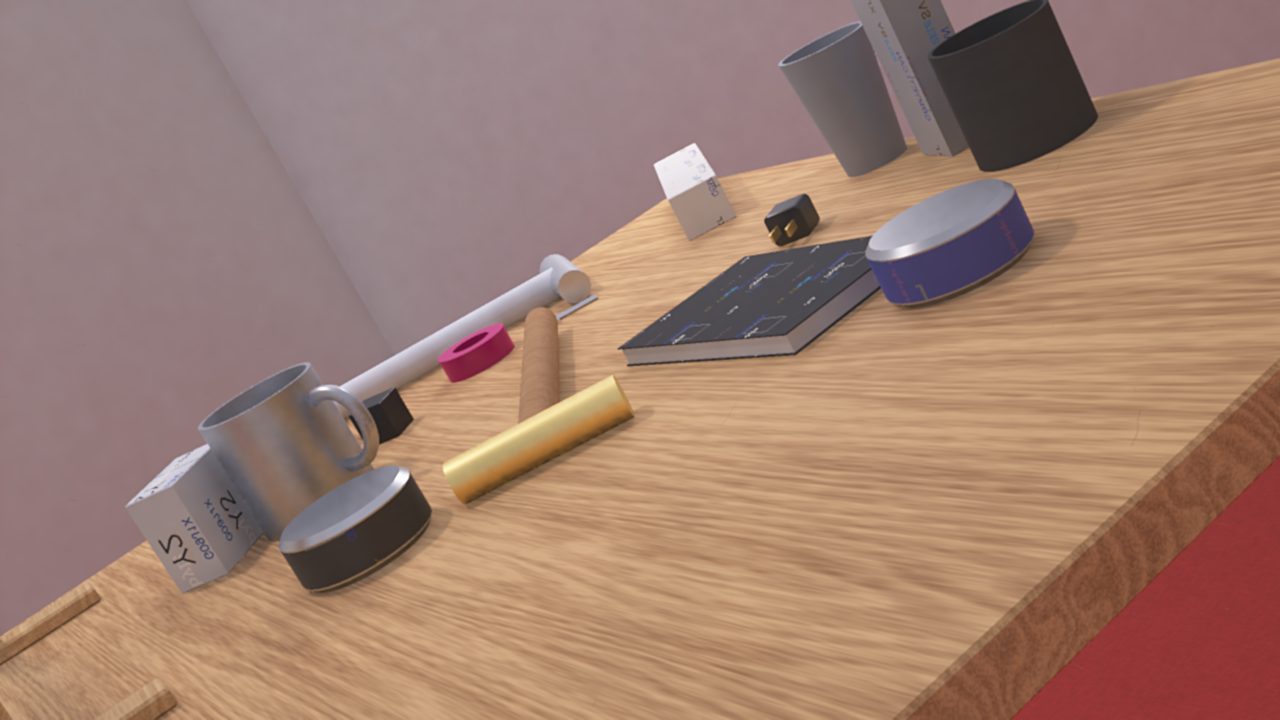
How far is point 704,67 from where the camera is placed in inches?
172.75

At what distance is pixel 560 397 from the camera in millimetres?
1001

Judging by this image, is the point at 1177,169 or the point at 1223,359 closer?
the point at 1223,359

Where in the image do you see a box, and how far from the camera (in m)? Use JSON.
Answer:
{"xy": [694, 192], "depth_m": 1.228}

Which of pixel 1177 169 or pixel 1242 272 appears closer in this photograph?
pixel 1242 272

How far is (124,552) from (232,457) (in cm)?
310.2

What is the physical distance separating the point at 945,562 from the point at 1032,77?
1.590 feet

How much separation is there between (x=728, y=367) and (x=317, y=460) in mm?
294

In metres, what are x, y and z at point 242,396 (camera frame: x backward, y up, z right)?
(-1.063, -0.025, -0.273)

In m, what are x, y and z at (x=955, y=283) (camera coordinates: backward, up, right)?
(-0.790, 0.039, 0.161)

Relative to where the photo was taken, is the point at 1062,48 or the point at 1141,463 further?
the point at 1062,48

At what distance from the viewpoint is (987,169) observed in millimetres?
985

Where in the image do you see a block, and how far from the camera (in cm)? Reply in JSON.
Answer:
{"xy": [387, 415], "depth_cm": 111.8}

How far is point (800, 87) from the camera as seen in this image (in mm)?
1136

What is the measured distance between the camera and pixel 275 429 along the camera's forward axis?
39.08 inches

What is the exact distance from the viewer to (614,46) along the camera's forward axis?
4445 millimetres

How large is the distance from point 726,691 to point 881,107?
0.68 meters

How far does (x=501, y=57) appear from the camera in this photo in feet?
14.99

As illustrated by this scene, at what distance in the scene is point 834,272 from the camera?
89.9 centimetres
